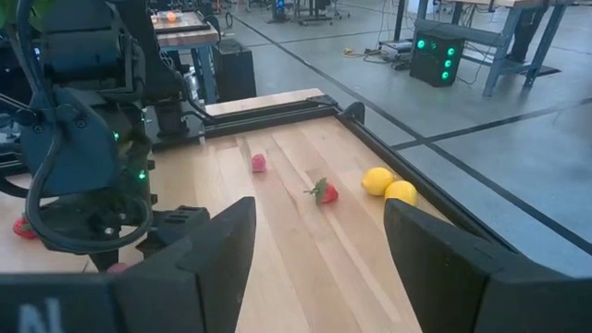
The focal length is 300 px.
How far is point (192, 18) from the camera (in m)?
1.98
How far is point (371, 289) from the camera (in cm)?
33.4
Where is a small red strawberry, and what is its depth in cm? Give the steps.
Location: (326, 193)
Endpoints: (315, 199), (333, 185)
Size in pixels = √((333 − 315)² + (199 − 185)²) = 23 px
Real size ≈ 3.5 cm
Depth = focal length × real size / size in pixels = 300 × 3.5 / 23 = 45.7 cm
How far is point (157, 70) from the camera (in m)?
0.52
